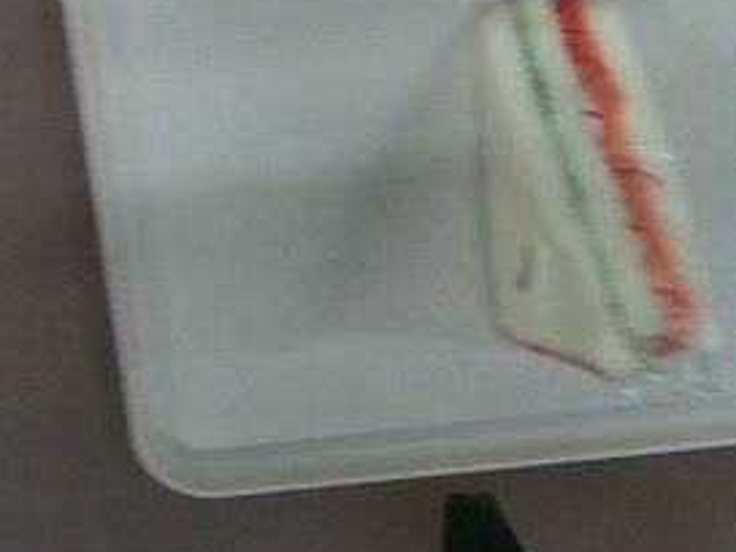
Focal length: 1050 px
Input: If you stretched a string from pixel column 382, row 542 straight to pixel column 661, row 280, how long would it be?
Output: 8.7 inches
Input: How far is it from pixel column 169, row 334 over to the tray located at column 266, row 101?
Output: 4.3 inches
